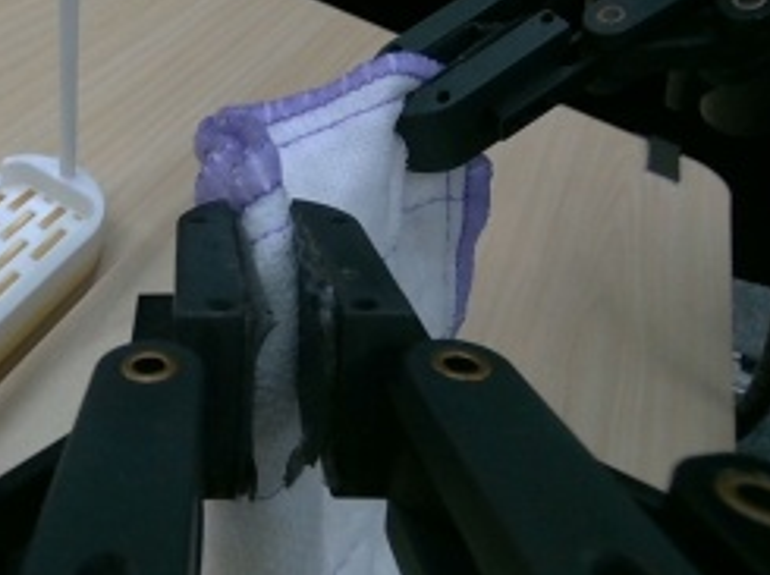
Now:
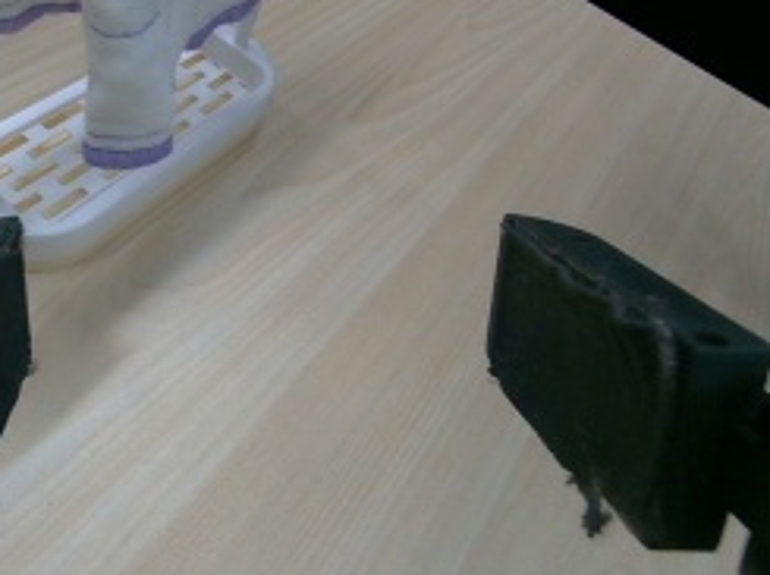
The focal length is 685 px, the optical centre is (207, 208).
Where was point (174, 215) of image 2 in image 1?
[9, 381]
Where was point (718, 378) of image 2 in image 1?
on the gripper
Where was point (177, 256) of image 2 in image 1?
[13, 430]
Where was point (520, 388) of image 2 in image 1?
on the gripper
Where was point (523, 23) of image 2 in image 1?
hidden
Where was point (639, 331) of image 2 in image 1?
on the gripper
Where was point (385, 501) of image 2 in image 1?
out of view
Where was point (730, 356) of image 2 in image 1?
on the gripper
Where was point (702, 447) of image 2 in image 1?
on the gripper
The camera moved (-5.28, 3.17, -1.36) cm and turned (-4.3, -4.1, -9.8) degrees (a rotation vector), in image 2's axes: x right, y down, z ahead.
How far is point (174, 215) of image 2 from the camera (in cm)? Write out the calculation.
Match in image 1: (9, 381)
Lens distortion: small
Corrected for the turn = (9, 381) rotated by (4.3, 4.1, 9.8) degrees = (42, 294)
Shift in x = 42 - 174 = -132 px
Pixels from centre = 42 - 207 = -165 px
Depth = (focal length × move right - pixels from centre × move ahead) / shift = (685 × (-5.28) - (-165) × (-1.36)) / (-132) = (-3616.8 - 224.4) / (-132) = -3841.2 / (-132) = 29.1 cm
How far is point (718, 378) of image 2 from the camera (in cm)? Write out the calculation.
Match in image 1: it moves with the camera, so can't triangulate
Depth by eye ≈ 6.4 cm
